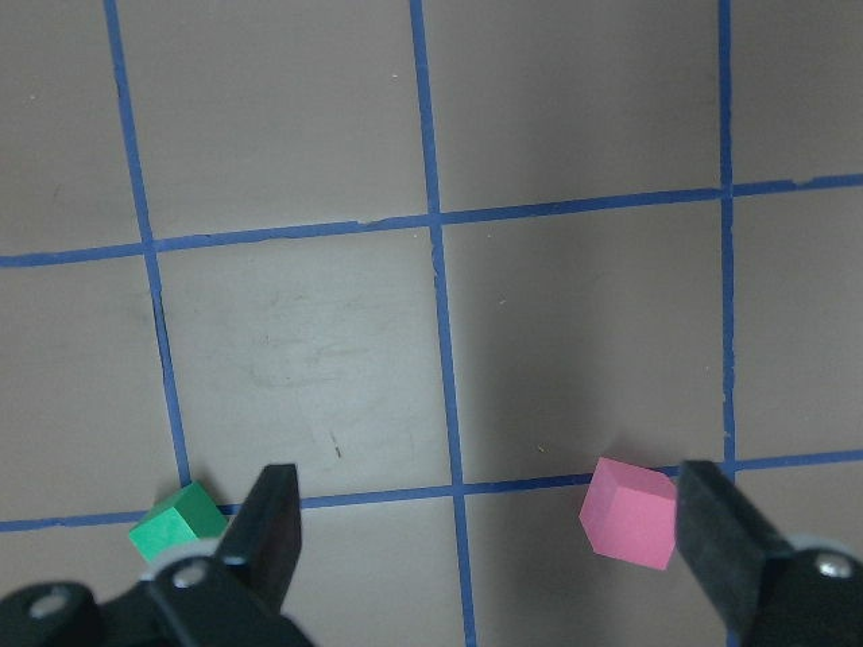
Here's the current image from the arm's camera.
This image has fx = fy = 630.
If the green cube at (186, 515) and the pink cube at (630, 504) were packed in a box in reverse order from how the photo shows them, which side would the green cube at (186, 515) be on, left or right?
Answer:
right
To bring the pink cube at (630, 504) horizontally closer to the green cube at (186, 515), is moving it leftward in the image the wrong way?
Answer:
no
